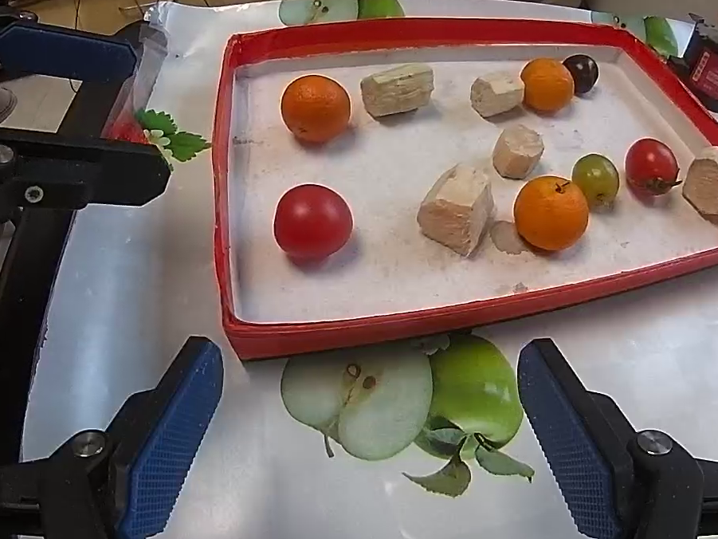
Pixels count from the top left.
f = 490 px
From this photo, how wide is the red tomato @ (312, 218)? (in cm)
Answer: 3.2 cm.
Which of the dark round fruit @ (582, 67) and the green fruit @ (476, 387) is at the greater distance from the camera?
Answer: The dark round fruit.
